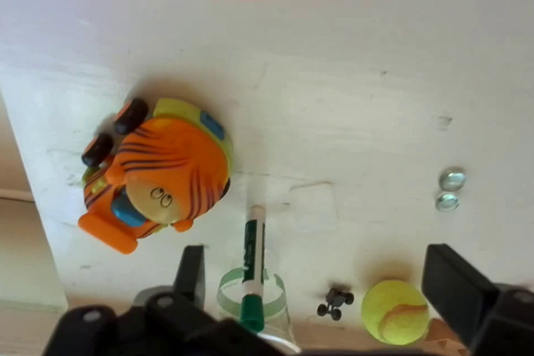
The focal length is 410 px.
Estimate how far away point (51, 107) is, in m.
0.30
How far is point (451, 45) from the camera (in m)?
0.26
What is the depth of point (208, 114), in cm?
29.3
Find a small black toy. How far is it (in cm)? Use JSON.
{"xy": [337, 297], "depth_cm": 42.8}
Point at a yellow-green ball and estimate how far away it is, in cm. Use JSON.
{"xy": [394, 305], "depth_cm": 38.1}
